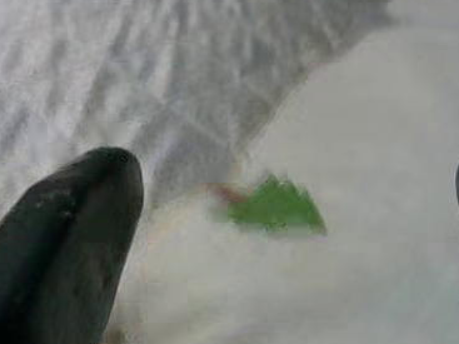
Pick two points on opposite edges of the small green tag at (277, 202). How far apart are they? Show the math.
True size ≈ 4.2 cm
Opposite edges: (223, 200), (316, 205)
Size in the image = √((316 - 223)² + (205 - 200)²) = 93 px
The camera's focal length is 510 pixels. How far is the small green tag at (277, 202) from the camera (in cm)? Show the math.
Depth = focal length × true size / size in the image = 510 × 4.2 / 93 = 23.0 cm
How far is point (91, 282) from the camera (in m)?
0.075
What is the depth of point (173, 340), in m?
0.200
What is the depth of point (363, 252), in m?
0.201
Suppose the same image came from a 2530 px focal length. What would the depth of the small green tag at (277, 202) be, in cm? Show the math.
Depth = focal length × true size / size in the image = 2530 × 4.2 / 93 = 114.3 cm
